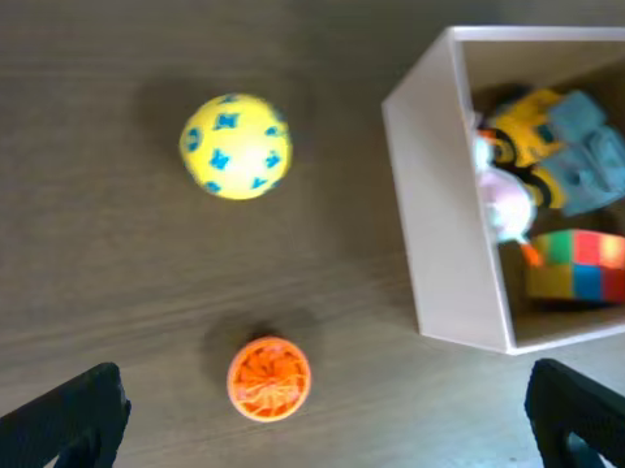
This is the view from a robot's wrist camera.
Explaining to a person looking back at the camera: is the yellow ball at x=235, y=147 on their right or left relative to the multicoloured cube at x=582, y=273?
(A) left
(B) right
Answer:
B
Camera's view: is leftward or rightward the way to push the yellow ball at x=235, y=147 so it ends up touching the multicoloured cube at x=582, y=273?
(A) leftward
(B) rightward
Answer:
B
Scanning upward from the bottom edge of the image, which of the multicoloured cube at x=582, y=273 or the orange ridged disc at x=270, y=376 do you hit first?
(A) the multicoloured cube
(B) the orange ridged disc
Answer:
B
